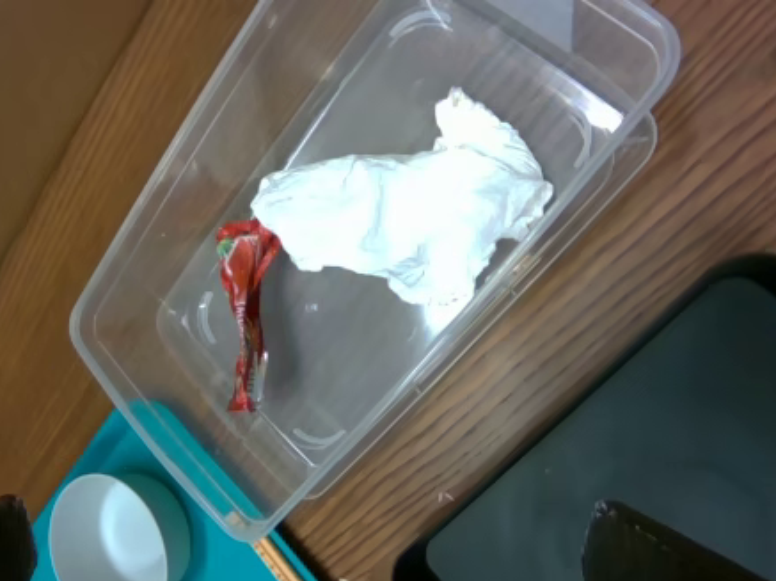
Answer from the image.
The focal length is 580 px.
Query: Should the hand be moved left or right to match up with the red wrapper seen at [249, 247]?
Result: left
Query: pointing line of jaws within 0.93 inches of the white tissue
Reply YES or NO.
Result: NO
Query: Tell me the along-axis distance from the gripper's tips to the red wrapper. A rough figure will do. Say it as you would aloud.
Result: twelve inches
